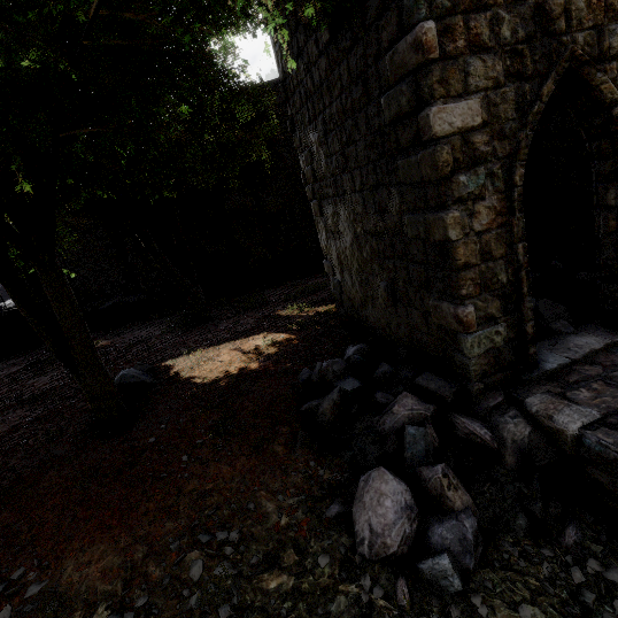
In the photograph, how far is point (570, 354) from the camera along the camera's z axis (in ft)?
18.8

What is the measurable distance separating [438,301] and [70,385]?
9.47 meters

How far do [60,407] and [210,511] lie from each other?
18.4ft

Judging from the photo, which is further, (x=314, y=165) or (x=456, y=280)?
(x=314, y=165)

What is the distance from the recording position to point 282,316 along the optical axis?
1169 cm

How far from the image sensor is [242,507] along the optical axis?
4957mm

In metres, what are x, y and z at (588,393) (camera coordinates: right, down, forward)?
(3.66, 1.10, 4.97)

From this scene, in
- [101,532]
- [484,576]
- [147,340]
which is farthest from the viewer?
[147,340]

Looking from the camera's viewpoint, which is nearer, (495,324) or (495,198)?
(495,198)

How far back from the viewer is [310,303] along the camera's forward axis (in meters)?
12.1

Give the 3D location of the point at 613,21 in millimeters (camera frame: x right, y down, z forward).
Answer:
(3830, -3627, 4681)

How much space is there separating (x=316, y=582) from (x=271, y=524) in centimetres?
87

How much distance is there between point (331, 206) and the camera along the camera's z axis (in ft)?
28.1

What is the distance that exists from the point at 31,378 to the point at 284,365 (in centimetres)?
853

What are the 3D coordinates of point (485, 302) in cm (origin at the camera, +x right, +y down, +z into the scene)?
(240, -9, 510)

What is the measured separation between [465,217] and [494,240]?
0.56 meters

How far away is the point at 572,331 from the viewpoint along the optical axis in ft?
20.4

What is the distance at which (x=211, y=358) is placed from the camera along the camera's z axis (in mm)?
9279

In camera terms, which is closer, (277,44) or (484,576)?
(484,576)

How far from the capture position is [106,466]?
18.8 ft

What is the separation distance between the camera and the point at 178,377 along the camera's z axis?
8.56 m

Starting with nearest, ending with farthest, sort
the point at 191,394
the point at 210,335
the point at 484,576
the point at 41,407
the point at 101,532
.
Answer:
the point at 484,576, the point at 101,532, the point at 191,394, the point at 41,407, the point at 210,335

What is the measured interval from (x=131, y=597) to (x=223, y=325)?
8.52 meters
